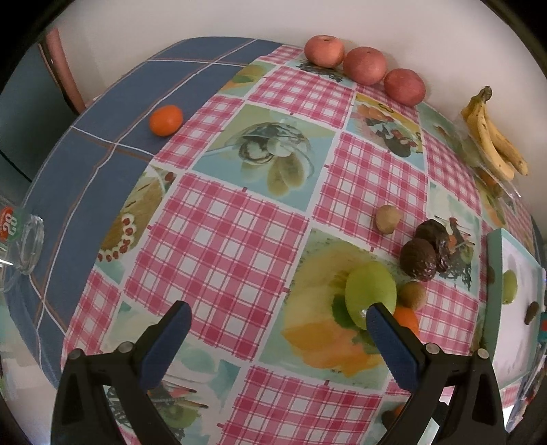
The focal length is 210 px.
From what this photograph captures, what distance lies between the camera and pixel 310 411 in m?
0.125

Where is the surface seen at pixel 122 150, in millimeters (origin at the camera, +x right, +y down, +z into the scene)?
(-184, -108, 184)

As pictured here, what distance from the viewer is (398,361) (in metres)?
0.067

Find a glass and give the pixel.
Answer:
[21, 246]

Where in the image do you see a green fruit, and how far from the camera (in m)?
(371, 294), 0.128 m

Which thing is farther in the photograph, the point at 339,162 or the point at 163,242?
the point at 339,162

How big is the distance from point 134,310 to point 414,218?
28.0 centimetres

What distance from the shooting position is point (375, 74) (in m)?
0.236

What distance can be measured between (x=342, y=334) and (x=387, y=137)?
0.234 metres

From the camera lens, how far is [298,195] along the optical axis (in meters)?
0.182

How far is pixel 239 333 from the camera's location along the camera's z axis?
14.3 cm

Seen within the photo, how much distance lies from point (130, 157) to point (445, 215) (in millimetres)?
377

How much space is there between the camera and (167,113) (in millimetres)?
174

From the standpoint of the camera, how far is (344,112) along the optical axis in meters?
0.224

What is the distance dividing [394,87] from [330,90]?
0.126m

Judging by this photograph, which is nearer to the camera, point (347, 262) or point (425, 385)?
point (425, 385)

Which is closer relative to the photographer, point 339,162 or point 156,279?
point 156,279

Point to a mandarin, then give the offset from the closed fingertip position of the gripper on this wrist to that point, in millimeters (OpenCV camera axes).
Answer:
[166, 120], offset (-118, -163, 45)

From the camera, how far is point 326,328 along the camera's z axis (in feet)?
0.492

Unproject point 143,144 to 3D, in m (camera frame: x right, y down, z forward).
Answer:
(-0.153, -0.111, 0.188)
